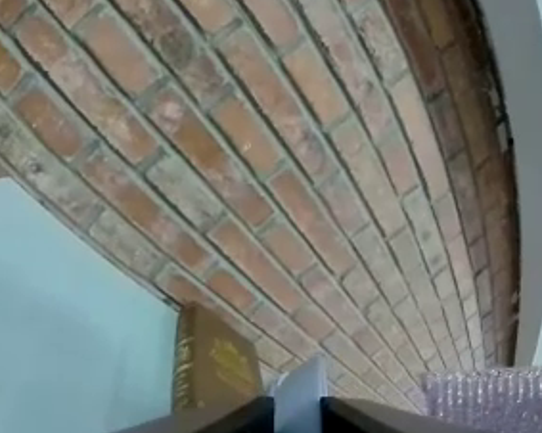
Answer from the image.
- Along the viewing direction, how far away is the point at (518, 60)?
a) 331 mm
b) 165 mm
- a)
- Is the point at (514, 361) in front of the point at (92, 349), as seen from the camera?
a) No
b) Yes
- a)
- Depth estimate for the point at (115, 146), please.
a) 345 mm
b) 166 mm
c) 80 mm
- a)
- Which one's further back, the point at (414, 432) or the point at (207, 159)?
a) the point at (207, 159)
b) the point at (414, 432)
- a)
